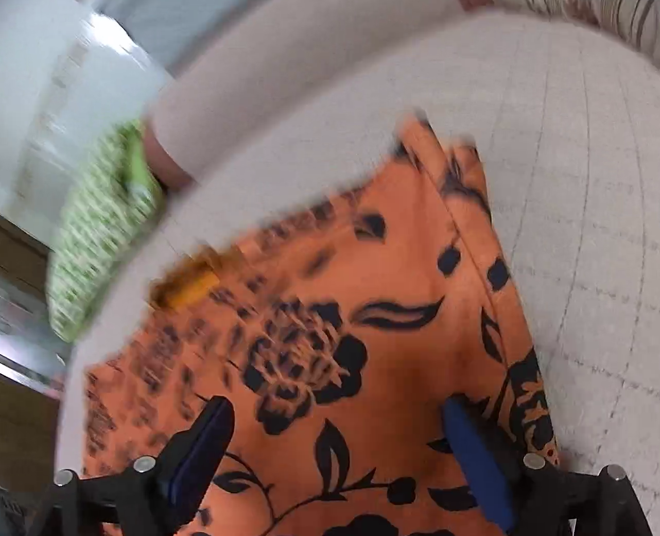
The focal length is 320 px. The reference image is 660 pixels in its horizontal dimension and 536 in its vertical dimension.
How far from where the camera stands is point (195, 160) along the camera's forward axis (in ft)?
2.025

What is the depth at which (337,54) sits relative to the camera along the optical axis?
481mm

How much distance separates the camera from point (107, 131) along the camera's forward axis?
0.597 m

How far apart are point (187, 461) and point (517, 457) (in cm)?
9.5

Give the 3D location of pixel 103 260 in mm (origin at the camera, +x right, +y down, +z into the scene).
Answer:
(-512, -34, 585)

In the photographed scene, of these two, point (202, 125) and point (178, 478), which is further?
point (202, 125)

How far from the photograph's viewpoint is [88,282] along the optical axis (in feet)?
1.952

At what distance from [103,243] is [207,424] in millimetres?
671

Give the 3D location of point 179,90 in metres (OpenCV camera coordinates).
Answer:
(-0.309, -0.381, 0.531)

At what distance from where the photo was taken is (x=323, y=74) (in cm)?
50.9

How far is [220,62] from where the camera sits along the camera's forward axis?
49.3 centimetres

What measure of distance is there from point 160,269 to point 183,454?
1.769 ft

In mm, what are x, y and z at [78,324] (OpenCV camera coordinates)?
(-683, 128, 646)

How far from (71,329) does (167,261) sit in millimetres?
452

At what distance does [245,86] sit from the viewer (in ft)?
1.710

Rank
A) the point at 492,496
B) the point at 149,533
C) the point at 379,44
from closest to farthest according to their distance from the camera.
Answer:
the point at 149,533 < the point at 492,496 < the point at 379,44

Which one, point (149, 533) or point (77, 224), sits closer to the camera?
point (149, 533)

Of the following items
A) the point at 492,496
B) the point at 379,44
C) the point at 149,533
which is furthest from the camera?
the point at 379,44

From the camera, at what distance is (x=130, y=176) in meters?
0.571

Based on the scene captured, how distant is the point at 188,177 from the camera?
0.641 meters

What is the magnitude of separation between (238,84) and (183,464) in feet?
2.047

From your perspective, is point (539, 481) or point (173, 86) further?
point (173, 86)

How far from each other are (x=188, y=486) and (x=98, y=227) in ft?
2.271
